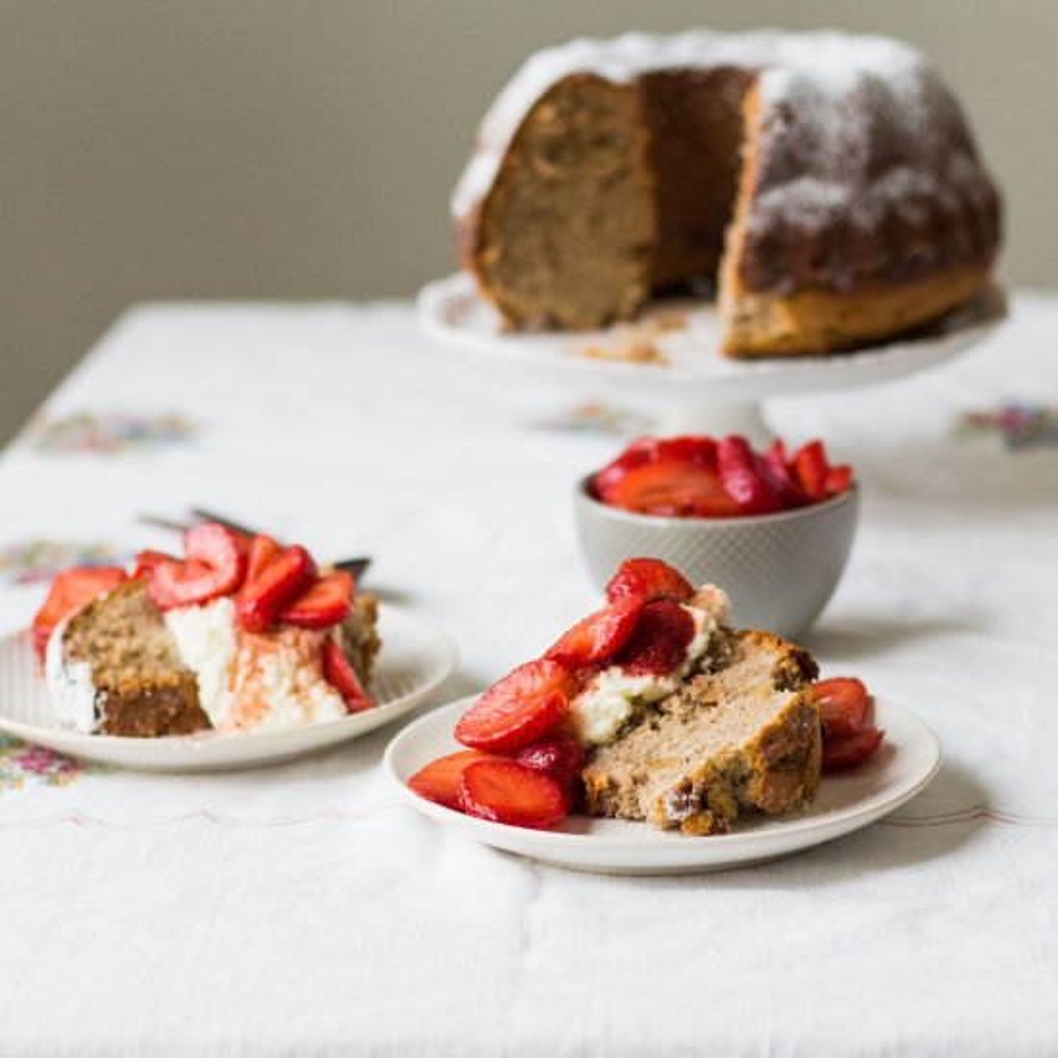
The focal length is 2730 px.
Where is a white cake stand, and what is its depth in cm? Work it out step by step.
Position in the image: (689, 354)
Endpoints: (424, 326), (995, 326)
Size in the image = 995 - 424 = 571 px
Real size ~ 26.2 cm
Distance = focal length * real size / size in the image = 2730 * 26.2 / 571 = 125.3 cm
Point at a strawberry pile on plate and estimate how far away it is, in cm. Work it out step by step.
Position in the image: (233, 576)
Endpoints: (56, 576), (349, 606)
Size in the image = sqrt((349 - 56)**2 + (606 - 576)**2) = 295 px
Real size ~ 10.2 cm
Distance = focal length * real size / size in the image = 2730 * 10.2 / 295 = 94.4 cm
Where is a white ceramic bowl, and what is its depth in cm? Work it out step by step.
Position in the image: (733, 554)
Endpoints: (579, 533), (843, 568)
Size in the image = sqrt((843 - 579)**2 + (568 - 533)**2) = 266 px
Real size ~ 9.9 cm
Distance = focal length * real size / size in the image = 2730 * 9.9 / 266 = 101.6 cm
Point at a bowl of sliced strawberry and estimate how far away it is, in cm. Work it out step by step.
Position in the image: (728, 520)
Endpoints: (574, 493), (851, 545)
Size in the image = sqrt((851 - 574)**2 + (545 - 493)**2) = 282 px
Real size ~ 10.6 cm
Distance = focal length * real size / size in the image = 2730 * 10.6 / 282 = 102.6 cm
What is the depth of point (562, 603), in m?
1.107
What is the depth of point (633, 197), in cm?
145.5
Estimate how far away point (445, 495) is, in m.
1.285
